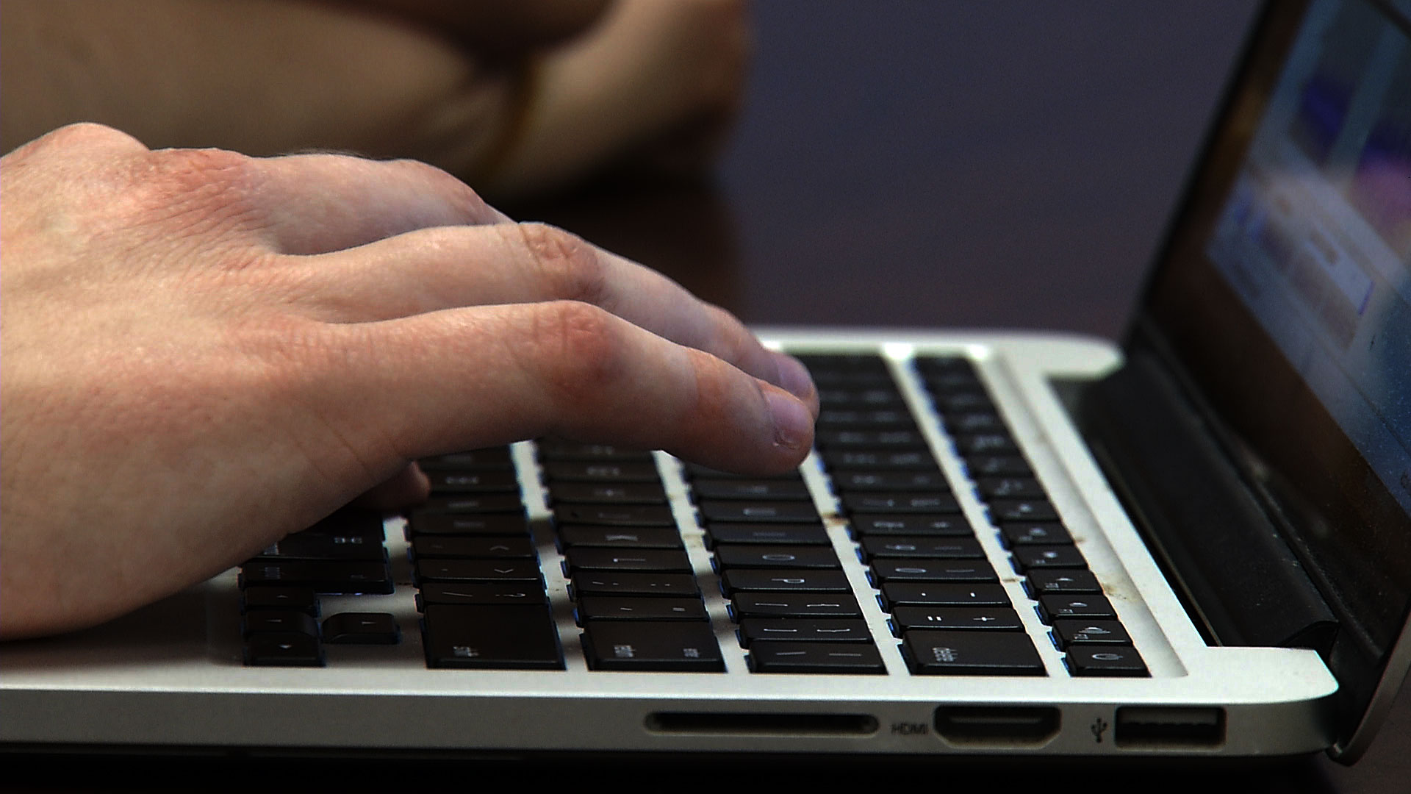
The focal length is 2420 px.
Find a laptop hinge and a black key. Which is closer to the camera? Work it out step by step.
Laptop hinge: pixel (1199, 510), depth ≈ 32.8 cm
Black key: pixel (320, 576), depth ≈ 29.0 cm
Depths: 29.0 < 32.8
Answer: black key
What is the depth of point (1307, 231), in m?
0.342
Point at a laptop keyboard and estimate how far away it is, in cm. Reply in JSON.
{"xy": [741, 553], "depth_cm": 30.6}
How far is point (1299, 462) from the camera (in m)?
0.318
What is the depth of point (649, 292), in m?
0.315
